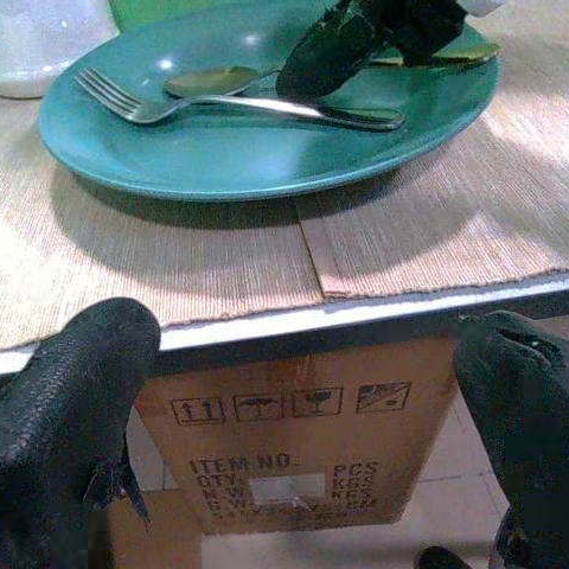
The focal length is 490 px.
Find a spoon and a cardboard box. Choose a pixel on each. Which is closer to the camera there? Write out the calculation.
Spoon: at (230, 80), depth ≈ 29.1 cm
Cardboard box: at (318, 441), depth ≈ 52.6 cm
Compare the depths: 29.1 < 52.6
Closer to the camera: spoon
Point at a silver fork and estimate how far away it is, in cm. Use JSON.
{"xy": [117, 100], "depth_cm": 28.1}
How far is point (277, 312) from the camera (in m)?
0.187
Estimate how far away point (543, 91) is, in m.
0.274
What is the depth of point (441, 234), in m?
0.205
